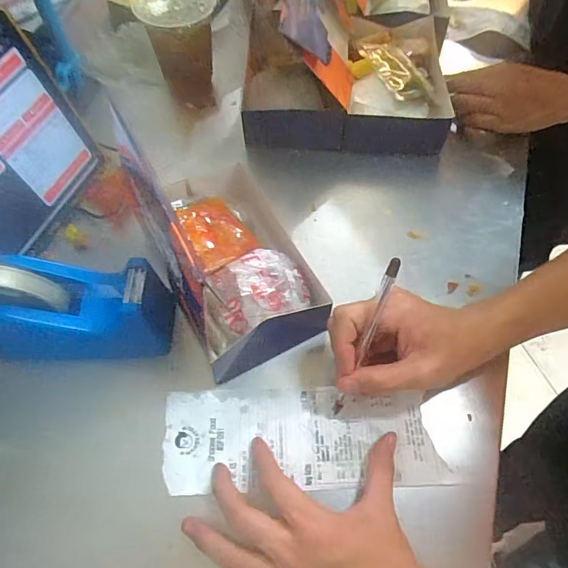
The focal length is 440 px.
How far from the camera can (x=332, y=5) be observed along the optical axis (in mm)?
474

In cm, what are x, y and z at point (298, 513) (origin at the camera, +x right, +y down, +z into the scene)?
(1.0, 15.0, 29.0)

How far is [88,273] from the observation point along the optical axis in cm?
36.6

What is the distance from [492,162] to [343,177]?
16.2 centimetres

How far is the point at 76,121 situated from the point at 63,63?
0.319 feet

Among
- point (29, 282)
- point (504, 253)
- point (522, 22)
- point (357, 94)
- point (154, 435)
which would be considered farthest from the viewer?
point (522, 22)

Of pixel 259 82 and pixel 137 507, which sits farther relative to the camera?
pixel 259 82

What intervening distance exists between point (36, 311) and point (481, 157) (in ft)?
1.505

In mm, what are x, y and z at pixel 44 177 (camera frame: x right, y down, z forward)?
(-222, -98, 411)

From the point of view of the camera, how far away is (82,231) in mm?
441

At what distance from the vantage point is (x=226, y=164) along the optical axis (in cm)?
51.7

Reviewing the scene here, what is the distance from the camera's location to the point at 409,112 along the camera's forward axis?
0.460 meters

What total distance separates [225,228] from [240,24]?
0.715 ft

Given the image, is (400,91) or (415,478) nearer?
(415,478)

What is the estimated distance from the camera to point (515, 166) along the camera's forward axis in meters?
0.475

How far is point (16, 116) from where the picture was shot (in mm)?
375

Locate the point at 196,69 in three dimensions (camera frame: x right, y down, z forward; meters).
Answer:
(-0.099, -0.241, 0.498)

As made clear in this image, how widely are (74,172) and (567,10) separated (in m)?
0.596

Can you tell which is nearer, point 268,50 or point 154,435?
point 154,435

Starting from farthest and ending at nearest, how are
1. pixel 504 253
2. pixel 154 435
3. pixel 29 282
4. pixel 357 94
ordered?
pixel 357 94, pixel 504 253, pixel 154 435, pixel 29 282

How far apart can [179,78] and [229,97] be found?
60 mm

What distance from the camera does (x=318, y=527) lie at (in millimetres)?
279

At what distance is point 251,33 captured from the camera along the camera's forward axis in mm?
459
